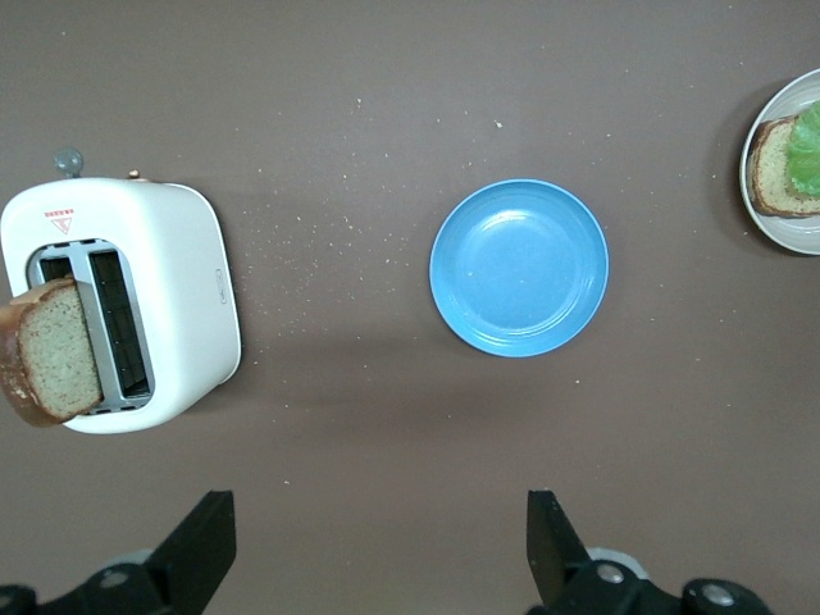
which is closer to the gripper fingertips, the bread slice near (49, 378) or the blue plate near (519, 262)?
The bread slice
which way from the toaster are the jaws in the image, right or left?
Right
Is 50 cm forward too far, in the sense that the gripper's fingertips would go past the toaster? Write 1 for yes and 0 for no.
1
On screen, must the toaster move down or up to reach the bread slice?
Down
